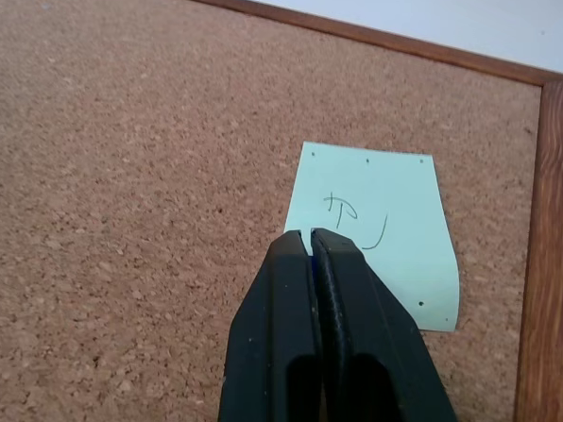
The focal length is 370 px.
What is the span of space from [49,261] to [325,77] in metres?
0.150

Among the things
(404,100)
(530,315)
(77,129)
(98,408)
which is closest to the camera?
(98,408)

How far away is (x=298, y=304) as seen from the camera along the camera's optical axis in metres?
0.068

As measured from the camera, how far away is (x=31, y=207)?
0.397ft

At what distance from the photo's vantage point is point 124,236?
11.6cm

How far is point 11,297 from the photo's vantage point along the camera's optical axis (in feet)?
0.326

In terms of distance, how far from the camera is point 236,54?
204mm

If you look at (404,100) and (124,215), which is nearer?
(124,215)

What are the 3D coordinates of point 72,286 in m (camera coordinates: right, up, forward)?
(-0.060, -0.022, 0.103)

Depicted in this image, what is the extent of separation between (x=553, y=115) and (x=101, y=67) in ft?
0.730

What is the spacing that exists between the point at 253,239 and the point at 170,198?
0.111 ft

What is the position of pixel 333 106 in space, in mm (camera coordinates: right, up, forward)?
(24, 49, 174)

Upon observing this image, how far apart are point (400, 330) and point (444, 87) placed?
16.5 centimetres

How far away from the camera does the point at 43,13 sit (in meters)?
0.230

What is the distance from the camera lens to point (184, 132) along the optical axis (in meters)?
0.154

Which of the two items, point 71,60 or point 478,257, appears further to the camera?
point 71,60

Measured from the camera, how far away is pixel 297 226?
0.405 ft

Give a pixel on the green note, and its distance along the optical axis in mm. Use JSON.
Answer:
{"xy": [377, 230], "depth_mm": 125}
